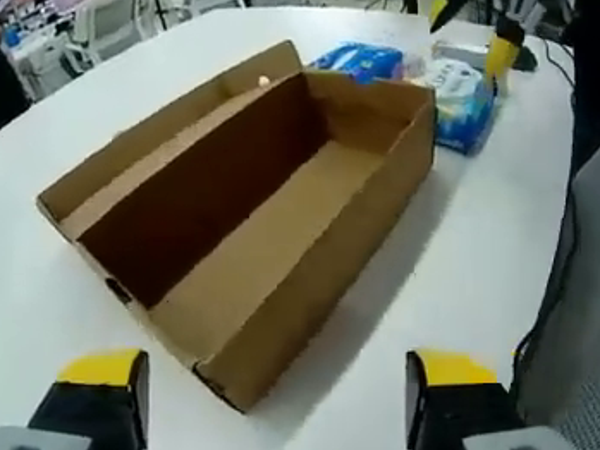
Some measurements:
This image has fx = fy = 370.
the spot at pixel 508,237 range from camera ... 28.7 centimetres.
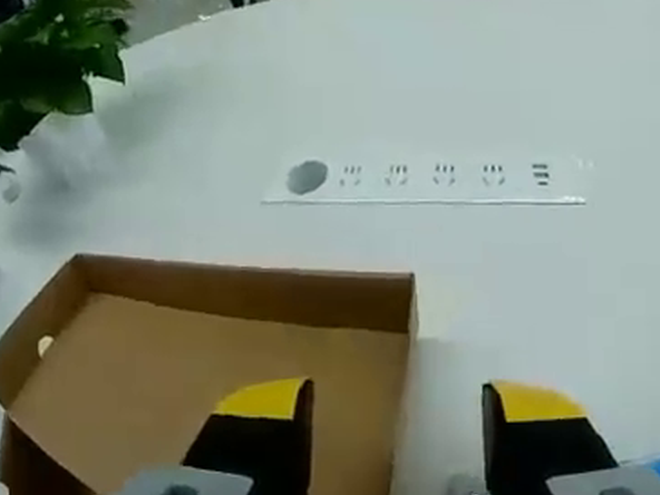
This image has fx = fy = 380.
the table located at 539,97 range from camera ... 34.5 centimetres.
